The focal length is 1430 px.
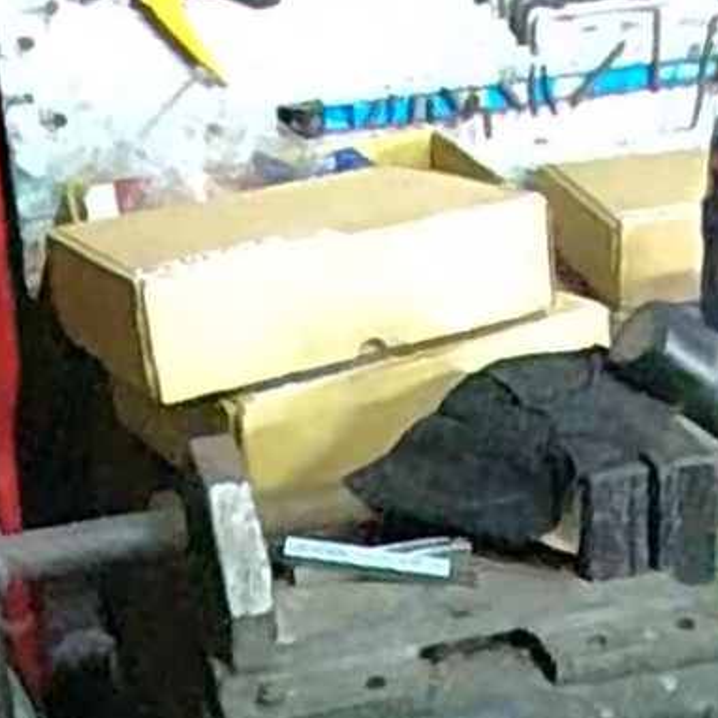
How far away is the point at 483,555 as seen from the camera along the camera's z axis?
2.437 ft

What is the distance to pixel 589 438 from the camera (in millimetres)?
742

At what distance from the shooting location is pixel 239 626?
694mm

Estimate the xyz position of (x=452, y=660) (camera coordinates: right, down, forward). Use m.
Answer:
(0.045, 0.147, 0.716)

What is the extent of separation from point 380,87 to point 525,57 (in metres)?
0.151

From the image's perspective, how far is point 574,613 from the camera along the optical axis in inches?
28.76

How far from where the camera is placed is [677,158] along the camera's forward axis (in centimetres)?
142.7

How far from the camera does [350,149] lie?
1268 mm

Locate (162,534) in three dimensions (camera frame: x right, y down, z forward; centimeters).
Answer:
(-10.0, 8.9, 73.1)

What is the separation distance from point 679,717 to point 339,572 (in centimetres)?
17.8

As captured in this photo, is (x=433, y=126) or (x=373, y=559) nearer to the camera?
(x=373, y=559)

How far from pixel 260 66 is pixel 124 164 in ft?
0.494

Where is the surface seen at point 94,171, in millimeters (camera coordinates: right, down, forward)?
(-236, -167, 1260)

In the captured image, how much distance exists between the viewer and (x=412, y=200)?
96.2 centimetres

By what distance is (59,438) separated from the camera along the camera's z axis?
1346 millimetres

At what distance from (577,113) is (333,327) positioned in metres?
0.633

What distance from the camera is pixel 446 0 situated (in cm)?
132.4

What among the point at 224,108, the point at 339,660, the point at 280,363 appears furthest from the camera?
the point at 224,108

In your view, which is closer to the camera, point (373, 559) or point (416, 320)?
point (373, 559)

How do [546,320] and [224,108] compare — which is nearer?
[546,320]

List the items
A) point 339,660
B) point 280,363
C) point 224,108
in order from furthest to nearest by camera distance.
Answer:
1. point 224,108
2. point 280,363
3. point 339,660

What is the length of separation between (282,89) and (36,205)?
0.811ft

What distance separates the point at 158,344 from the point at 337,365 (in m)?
0.109
